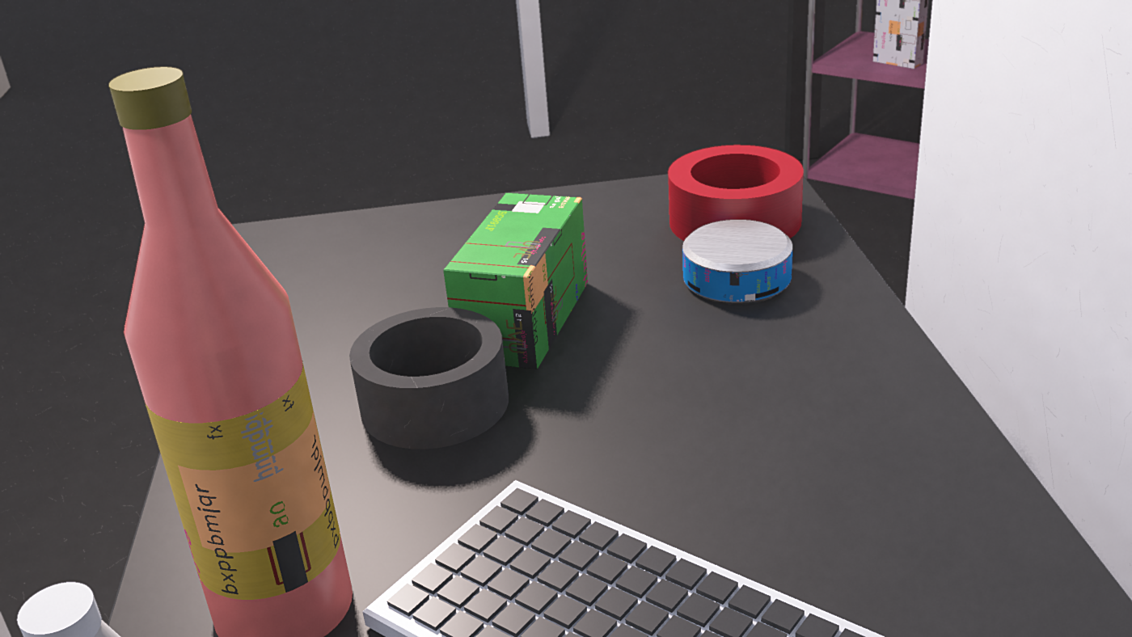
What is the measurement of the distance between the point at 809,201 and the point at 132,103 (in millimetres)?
685

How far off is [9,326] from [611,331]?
5.761 feet

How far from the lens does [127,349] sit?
2.119 m

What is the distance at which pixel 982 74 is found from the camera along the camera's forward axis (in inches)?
38.94

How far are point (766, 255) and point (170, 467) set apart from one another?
0.484 m

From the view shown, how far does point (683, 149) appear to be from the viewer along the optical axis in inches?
108.30

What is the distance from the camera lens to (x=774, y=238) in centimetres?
90.1

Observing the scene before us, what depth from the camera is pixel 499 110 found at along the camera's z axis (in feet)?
10.087

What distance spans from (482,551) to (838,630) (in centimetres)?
19.6

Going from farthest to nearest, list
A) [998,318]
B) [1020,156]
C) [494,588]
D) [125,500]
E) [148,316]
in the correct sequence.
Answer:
[125,500]
[998,318]
[1020,156]
[494,588]
[148,316]

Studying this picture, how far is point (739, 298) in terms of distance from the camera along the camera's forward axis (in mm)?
880

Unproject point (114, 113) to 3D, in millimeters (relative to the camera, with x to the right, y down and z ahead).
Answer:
(-1278, -580, 3272)

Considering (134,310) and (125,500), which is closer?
(134,310)

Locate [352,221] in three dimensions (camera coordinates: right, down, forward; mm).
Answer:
(-197, -90, 1068)

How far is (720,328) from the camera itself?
859mm

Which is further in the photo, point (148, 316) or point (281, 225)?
point (281, 225)

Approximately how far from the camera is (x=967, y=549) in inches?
25.16
